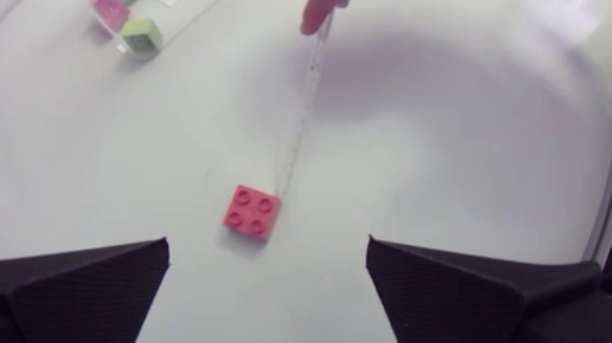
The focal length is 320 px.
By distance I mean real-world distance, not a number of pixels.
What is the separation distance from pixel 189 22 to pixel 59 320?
31.7 centimetres

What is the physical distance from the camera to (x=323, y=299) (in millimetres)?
213

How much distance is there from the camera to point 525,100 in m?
0.262

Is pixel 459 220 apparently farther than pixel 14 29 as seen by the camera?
No

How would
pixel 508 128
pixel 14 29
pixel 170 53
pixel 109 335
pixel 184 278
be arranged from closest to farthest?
pixel 109 335
pixel 184 278
pixel 508 128
pixel 170 53
pixel 14 29

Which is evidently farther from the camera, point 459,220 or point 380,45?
point 380,45

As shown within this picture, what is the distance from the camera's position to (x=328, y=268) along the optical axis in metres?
0.220

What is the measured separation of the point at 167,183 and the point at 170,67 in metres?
0.118

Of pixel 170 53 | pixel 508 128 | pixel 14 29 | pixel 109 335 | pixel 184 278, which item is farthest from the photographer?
pixel 14 29

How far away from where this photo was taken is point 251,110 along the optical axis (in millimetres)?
256

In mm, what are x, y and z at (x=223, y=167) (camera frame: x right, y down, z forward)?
(-65, -3, 242)

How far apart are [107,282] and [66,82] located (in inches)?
13.11

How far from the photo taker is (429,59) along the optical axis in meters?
0.273

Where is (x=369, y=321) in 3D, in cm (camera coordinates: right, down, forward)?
(4.8, 10.8, 20.8)

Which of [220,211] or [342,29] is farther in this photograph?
[342,29]

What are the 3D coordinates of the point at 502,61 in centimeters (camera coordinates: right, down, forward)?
(21.4, -11.3, 27.5)

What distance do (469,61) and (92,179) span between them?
0.379m

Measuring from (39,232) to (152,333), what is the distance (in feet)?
0.516

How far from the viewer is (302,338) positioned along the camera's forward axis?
0.205 meters

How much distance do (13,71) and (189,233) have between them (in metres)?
0.381

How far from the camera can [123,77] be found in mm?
270

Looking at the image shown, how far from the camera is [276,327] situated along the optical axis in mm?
207

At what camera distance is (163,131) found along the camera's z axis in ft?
0.825
